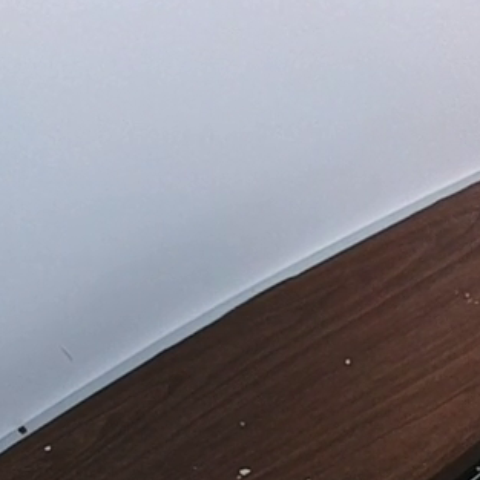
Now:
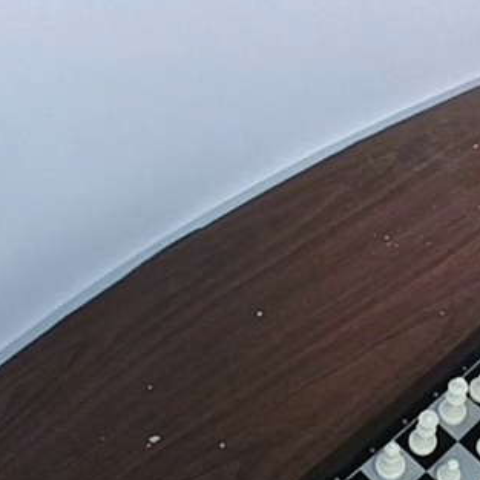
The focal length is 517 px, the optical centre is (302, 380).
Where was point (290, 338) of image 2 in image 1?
[376, 385]
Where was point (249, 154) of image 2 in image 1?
[339, 208]
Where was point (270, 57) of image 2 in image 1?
[362, 117]
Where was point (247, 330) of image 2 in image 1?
[336, 376]
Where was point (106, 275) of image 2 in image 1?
[202, 315]
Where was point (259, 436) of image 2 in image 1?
[344, 475]
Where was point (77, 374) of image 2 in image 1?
[172, 406]
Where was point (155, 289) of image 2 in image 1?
[249, 331]
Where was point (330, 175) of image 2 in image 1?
[415, 232]
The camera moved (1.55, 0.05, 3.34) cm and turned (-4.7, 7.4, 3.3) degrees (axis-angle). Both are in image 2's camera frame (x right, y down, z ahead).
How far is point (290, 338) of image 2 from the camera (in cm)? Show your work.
Match in image 1: (376, 385)
Lens distortion: small
Corrected for the turn = (376, 385) rotated by (4.7, -7.4, -3.3) degrees = (308, 340)
Parallax in x = 308 - 290 = 18 px
Pixels from centre = 308 - 302 = 6 px
Depth = (focal length * move right - pixels from centre * move ahead) / parallax = (517 * 1.55 - 6 * 3.34) / 18 = (801.35 - 20.04) / 18 = 781.31 / 18 = 43.4 cm
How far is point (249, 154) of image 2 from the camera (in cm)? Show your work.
Match in image 1: (339, 208)
Lens distortion: too large to triangulate
Estimated depth ≈ 52.3 cm
